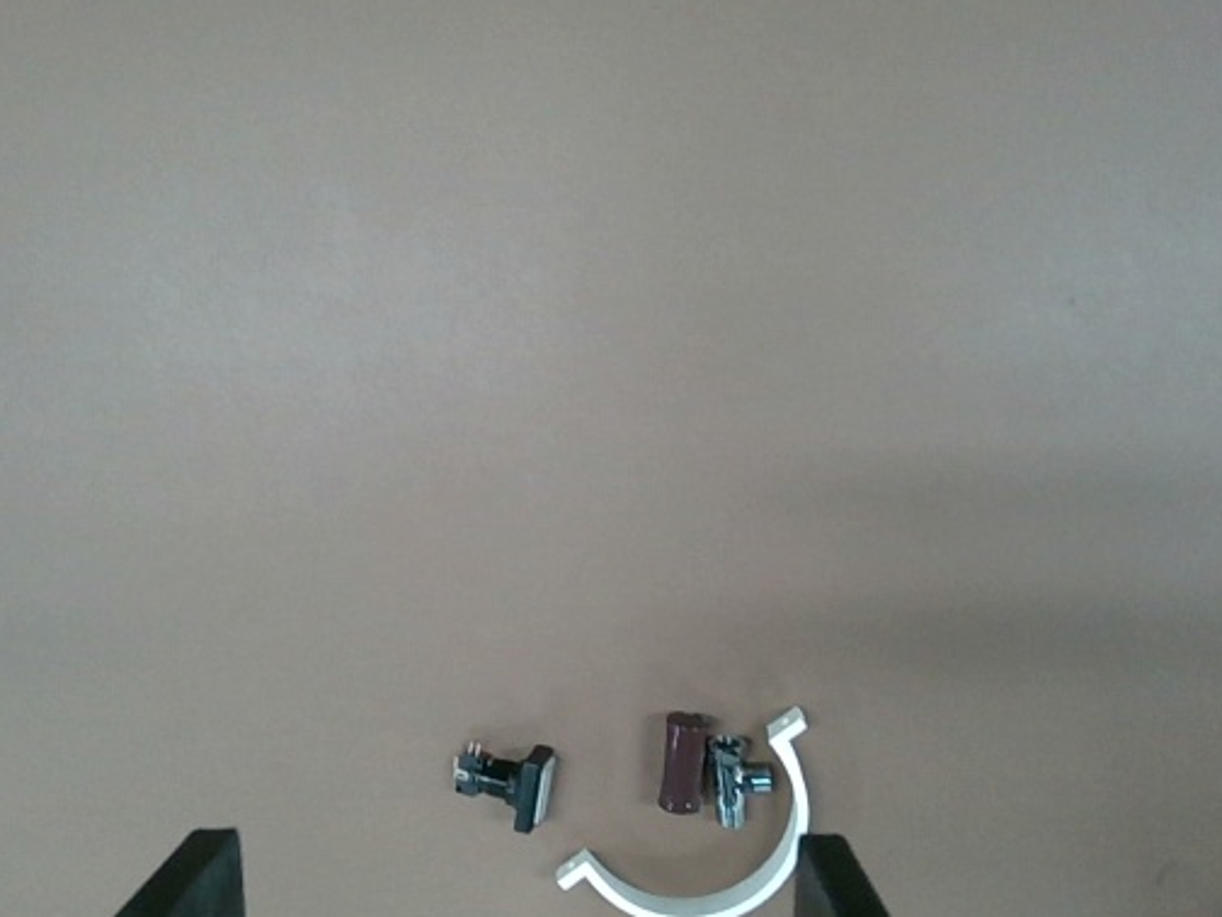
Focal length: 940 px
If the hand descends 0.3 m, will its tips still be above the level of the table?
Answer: yes
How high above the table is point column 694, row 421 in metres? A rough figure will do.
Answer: Its height is 0.00 m.
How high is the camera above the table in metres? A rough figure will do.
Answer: The camera is at 0.60 m.
